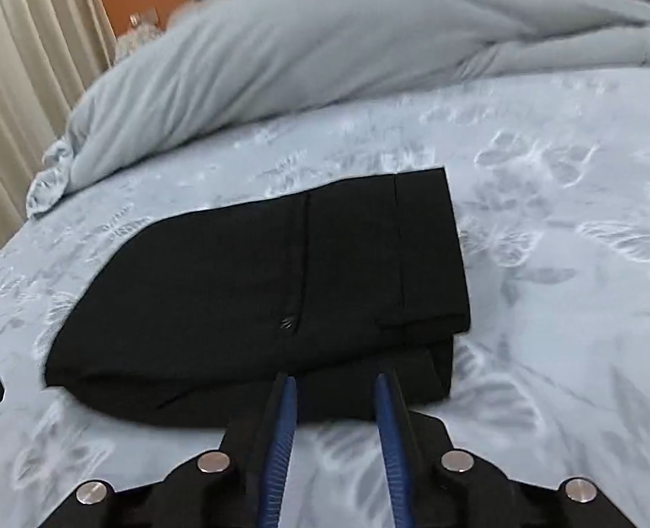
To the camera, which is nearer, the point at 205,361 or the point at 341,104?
the point at 205,361

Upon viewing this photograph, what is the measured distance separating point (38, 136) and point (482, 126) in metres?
1.864

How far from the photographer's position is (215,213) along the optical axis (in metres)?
0.380

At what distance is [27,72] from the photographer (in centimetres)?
137.9

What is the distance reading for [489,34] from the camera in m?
0.656

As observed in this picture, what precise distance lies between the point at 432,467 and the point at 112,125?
0.943 metres

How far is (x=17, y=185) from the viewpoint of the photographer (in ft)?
4.607

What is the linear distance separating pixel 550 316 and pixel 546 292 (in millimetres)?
23

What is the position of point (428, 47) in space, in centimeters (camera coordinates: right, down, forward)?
(18.4, -39.6, 66.2)

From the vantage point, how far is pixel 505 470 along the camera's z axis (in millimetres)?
173

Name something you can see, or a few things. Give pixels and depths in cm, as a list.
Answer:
- bunched duvet [339, 43]: 66.9 cm
- pants [272, 298]: 27.6 cm

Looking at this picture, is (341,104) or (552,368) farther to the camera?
(341,104)

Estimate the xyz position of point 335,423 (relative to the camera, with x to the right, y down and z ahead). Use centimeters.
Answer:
(0.6, 9.2, 22.5)

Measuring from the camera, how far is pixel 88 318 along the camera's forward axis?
1.025 feet

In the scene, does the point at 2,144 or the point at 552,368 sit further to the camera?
the point at 2,144

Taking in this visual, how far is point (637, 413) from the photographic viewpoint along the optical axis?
166mm

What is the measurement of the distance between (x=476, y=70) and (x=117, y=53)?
1.946 meters

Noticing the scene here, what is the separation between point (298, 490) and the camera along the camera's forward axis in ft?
0.643
